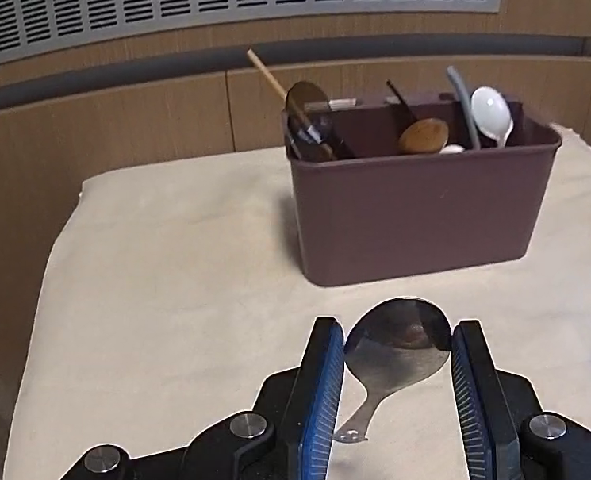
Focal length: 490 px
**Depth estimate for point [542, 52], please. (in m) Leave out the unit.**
0.480

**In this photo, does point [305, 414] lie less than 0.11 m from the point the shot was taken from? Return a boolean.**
True

